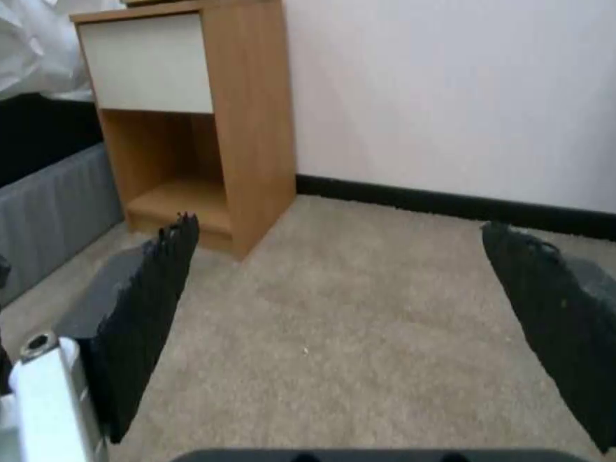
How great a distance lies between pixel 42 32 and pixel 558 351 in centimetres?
101.9

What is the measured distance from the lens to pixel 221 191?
0.988m

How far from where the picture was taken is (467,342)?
0.592m

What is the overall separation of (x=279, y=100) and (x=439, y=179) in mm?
459

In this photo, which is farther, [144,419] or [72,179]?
[72,179]

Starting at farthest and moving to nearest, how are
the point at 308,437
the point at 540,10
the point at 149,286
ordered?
the point at 540,10, the point at 308,437, the point at 149,286

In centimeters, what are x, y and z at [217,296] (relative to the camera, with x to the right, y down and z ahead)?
(-19.8, 10.8, 74.9)

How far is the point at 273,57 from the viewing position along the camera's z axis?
0.896 metres

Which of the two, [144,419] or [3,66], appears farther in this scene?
[3,66]

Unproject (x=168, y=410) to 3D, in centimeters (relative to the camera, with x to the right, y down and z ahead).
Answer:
(-22.3, 21.5, 54.5)

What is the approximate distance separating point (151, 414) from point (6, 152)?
2.072 feet

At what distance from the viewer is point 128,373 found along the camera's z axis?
78 millimetres

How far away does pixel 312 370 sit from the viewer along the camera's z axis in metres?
0.581

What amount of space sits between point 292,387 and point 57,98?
825mm

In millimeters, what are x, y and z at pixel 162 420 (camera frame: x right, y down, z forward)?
(-227, 222, 533)

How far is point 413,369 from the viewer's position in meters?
0.562

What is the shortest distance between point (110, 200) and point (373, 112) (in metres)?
0.790

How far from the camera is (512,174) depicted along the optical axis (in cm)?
81.9

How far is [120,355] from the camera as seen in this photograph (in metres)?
0.075

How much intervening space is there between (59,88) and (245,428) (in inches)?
31.76

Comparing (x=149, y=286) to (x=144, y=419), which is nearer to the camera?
(x=149, y=286)

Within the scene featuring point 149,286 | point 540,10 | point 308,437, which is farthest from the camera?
point 540,10

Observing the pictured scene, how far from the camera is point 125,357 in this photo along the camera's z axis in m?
0.077
